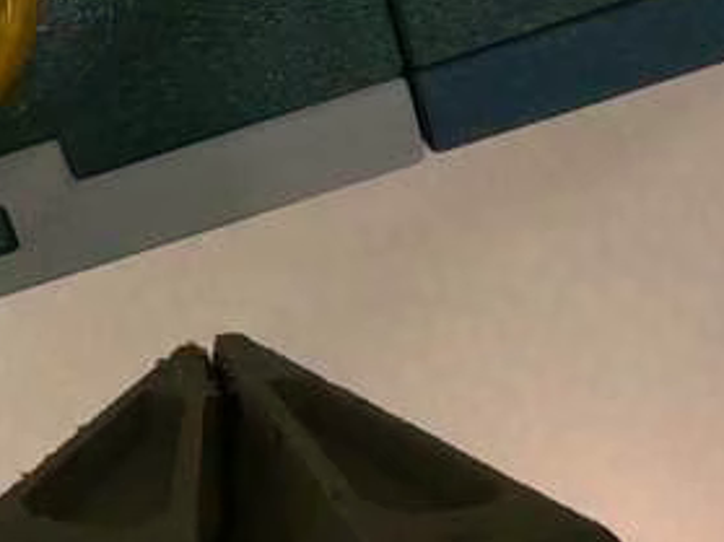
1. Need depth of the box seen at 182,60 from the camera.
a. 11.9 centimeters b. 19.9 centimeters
a.
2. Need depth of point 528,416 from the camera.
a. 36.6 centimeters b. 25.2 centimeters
b.
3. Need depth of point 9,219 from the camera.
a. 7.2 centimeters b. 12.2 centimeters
b.
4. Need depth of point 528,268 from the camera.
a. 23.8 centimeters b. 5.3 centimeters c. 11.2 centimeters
a.
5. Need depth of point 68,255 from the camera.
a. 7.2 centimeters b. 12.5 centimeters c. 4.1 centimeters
b.
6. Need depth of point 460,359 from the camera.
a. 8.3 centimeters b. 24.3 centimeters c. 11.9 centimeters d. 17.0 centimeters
b.
